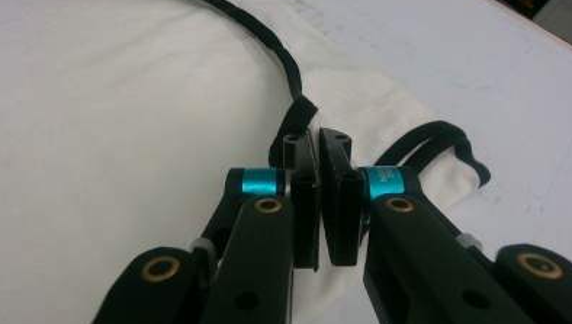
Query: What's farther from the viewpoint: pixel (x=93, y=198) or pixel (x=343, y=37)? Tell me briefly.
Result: pixel (x=343, y=37)
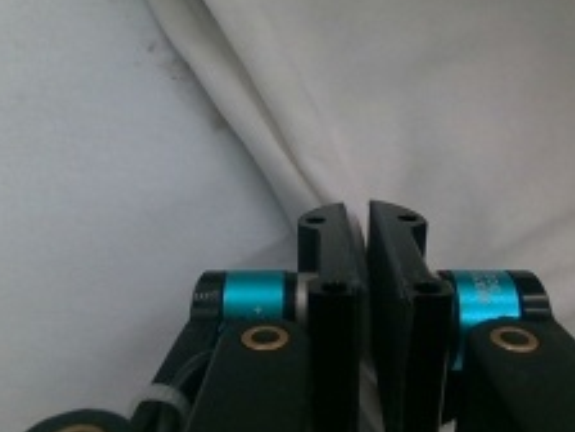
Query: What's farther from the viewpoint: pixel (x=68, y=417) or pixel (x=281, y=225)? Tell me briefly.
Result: pixel (x=281, y=225)
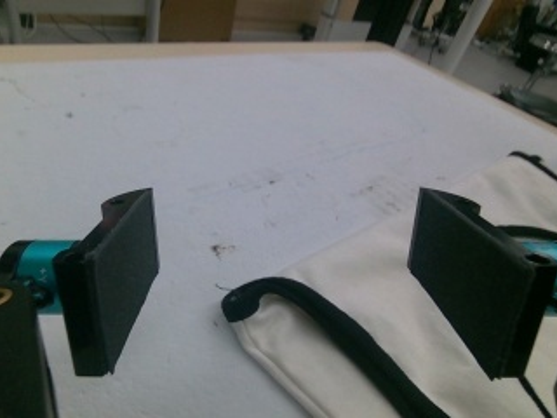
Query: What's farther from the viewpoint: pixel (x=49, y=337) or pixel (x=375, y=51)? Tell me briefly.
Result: pixel (x=375, y=51)
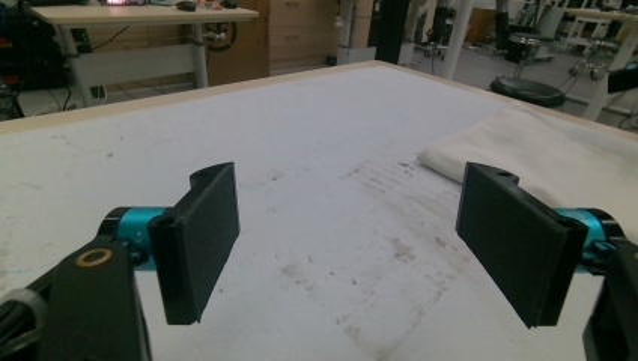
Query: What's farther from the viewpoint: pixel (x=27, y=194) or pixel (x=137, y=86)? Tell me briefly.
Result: pixel (x=137, y=86)
